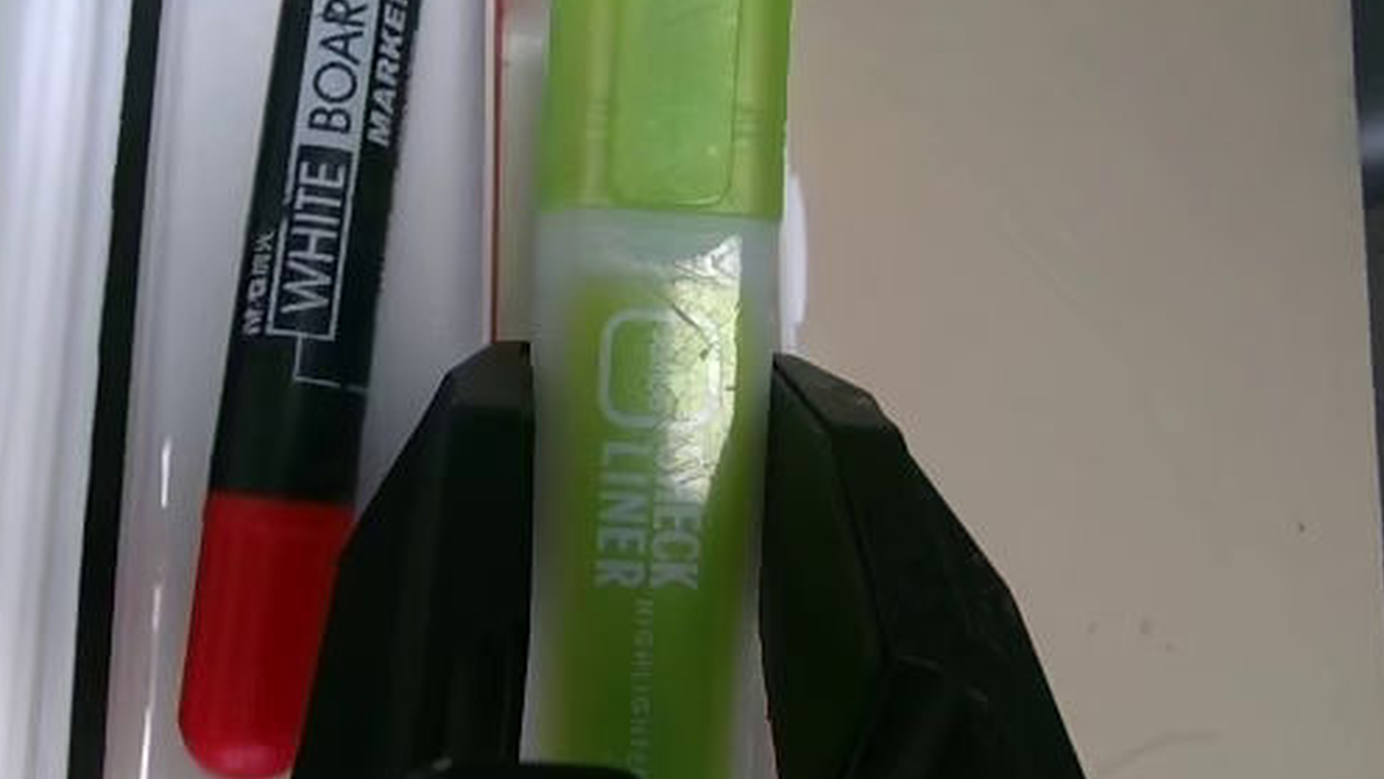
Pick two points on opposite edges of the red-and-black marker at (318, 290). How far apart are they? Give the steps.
Actual size ≈ 1.6 cm
Endpoints: (242, 280), (374, 298)
Size in the image = √((374 − 242)² + (298 − 280)²) = 133 px
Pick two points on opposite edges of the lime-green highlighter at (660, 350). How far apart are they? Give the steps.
Actual size ≈ 2.4 cm
Endpoints: (535, 345), (772, 355)
Size in the image = √((772 − 535)² + (355 − 345)²) = 237 px
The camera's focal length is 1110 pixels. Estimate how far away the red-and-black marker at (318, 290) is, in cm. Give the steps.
Distance = focal length × actual size ÷ size in the image = 1110 × 1.6 ÷ 133 = 13.4 cm
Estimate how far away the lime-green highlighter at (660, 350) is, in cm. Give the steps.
Distance = focal length × actual size ÷ size in the image = 1110 × 2.4 ÷ 237 = 11.2 cm
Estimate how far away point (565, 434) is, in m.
0.111
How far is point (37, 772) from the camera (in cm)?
12.7
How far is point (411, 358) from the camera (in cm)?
14.3
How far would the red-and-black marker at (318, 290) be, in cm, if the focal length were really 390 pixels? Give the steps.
Distance = focal length × actual size ÷ size in the image = 390 × 1.6 ÷ 133 = 4.7 cm
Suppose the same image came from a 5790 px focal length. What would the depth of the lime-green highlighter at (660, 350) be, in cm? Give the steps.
Distance = focal length × actual size ÷ size in the image = 5790 × 2.4 ÷ 237 = 58.6 cm
